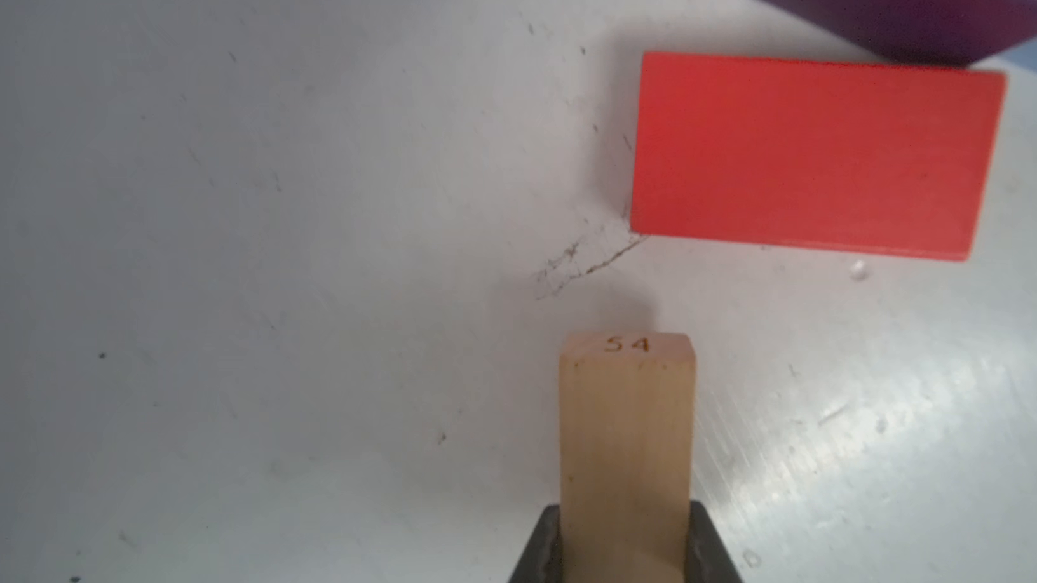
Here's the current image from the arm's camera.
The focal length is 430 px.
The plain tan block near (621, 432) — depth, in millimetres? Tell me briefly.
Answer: The estimated depth of the plain tan block near (621, 432) from the camera is 74 mm.
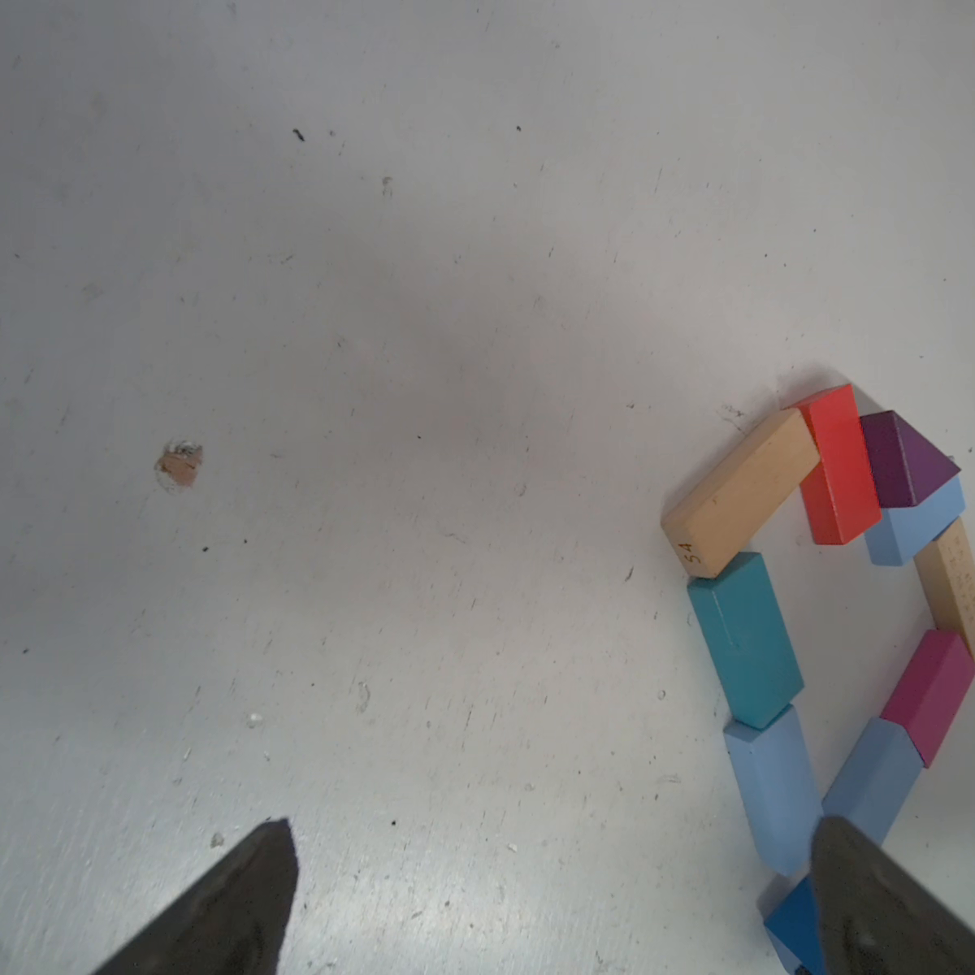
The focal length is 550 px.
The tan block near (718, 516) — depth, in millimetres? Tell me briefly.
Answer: The estimated depth of the tan block near (718, 516) from the camera is 210 mm.
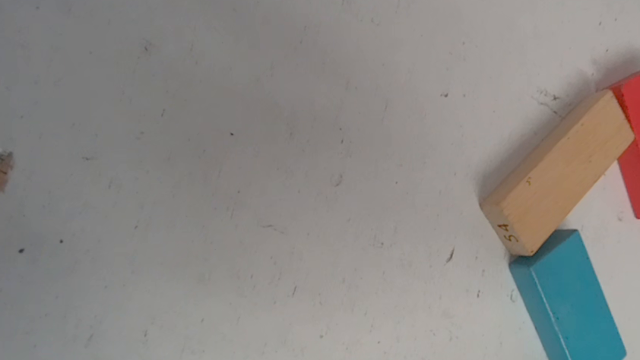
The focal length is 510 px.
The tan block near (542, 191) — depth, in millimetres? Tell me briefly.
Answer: The estimated depth of the tan block near (542, 191) from the camera is 209 mm.
